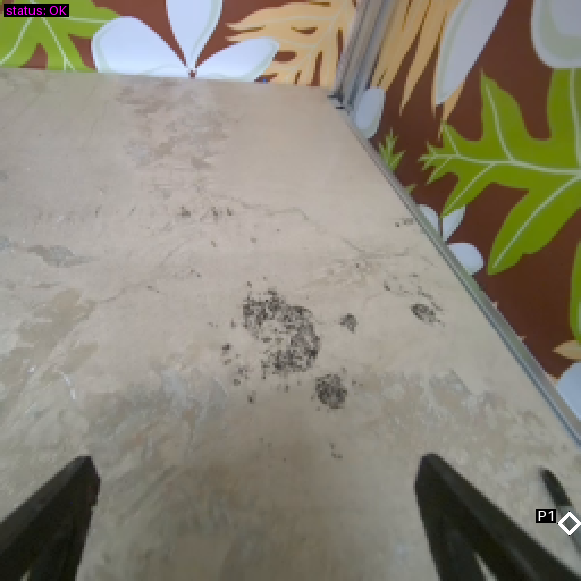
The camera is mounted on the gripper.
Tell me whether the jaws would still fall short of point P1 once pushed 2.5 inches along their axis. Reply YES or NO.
NO
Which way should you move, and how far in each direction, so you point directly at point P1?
6.2 inches right, 3.3 inches down
